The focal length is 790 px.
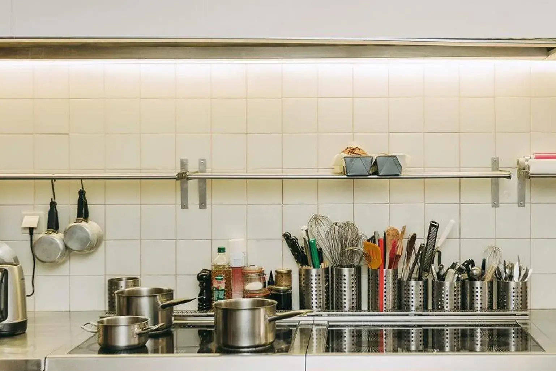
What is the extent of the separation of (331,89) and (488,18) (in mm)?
674

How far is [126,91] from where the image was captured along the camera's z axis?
276 cm

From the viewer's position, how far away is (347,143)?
2701mm

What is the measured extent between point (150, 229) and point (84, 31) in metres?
0.77

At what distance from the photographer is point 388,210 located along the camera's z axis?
2.70 m

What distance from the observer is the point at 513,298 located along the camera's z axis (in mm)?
2507

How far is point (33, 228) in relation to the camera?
2.75 m

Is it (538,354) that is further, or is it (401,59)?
(401,59)

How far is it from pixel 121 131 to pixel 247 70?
479 mm

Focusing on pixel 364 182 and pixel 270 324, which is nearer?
pixel 270 324

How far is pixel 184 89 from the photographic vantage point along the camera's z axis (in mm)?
2744

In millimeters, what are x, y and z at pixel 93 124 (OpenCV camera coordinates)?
(-628, -211, 2768)

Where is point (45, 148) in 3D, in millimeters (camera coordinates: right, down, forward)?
(-793, -127, 2783)

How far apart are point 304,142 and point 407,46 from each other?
506 mm

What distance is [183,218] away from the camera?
9.05 feet

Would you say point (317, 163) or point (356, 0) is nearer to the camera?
point (356, 0)

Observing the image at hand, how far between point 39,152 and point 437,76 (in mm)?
1393

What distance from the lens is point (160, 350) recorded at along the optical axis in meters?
2.24

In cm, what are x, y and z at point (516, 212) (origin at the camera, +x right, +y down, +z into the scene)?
(83, 9, 266)

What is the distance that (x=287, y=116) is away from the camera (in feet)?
8.92

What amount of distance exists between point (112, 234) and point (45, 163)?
1.10 ft
